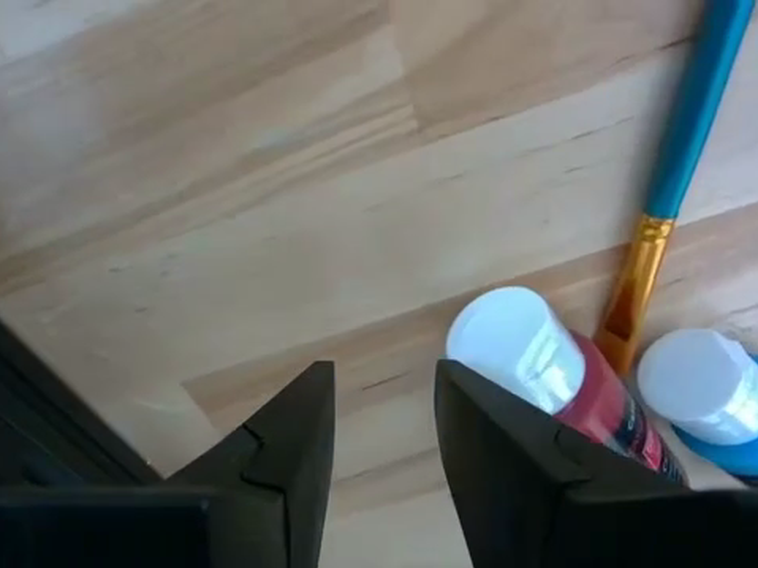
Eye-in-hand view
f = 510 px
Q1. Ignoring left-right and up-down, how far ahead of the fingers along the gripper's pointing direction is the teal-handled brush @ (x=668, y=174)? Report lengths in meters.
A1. 0.019 meters

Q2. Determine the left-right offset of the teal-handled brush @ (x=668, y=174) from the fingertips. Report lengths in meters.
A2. Right by 0.063 meters

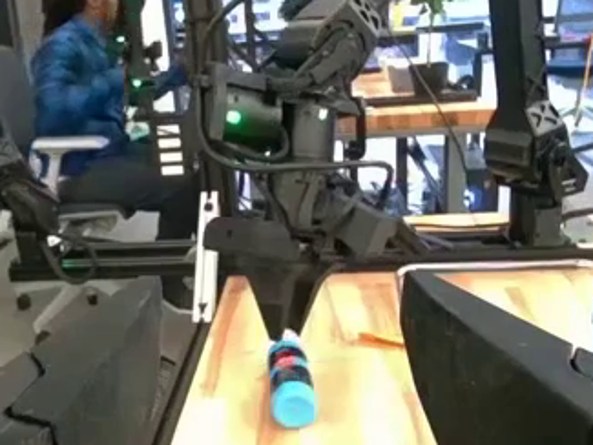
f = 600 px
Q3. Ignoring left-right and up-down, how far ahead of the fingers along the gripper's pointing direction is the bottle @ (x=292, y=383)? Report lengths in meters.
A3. 0.277 meters

